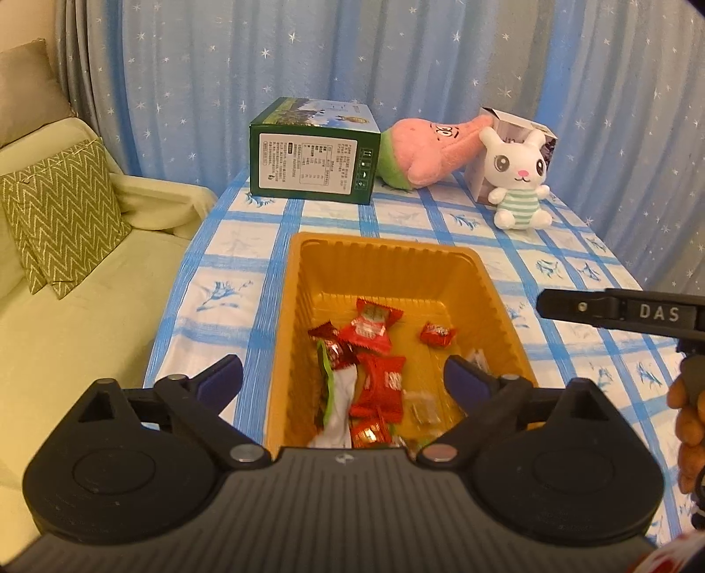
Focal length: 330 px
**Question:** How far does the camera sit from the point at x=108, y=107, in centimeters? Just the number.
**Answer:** 85.6

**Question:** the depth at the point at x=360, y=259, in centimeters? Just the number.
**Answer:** 35.9

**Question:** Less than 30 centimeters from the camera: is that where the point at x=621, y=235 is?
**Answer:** no

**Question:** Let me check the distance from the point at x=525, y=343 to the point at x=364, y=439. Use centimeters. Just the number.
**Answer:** 24.3

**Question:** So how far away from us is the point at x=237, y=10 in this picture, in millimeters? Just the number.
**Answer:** 648

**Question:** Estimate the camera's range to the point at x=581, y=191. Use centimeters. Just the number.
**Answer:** 73.7

